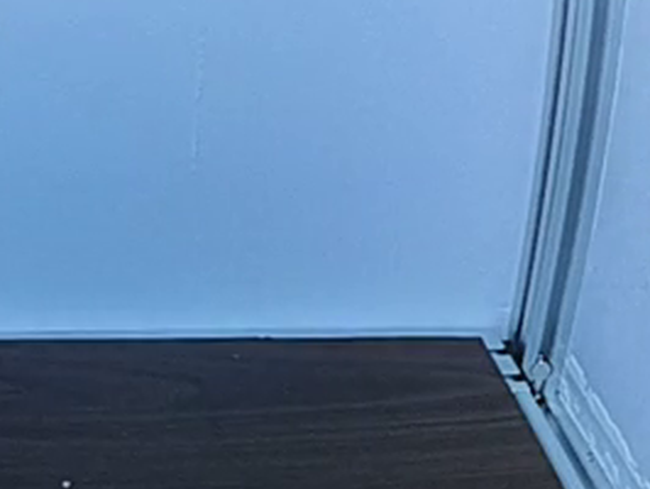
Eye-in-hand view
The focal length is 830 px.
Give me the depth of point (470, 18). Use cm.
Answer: 44.4
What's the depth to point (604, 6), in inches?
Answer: 16.8
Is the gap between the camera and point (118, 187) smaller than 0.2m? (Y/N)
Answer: N
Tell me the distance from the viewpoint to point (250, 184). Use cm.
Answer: 46.2
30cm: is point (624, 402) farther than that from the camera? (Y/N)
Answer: Y
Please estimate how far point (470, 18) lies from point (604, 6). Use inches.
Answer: 2.9
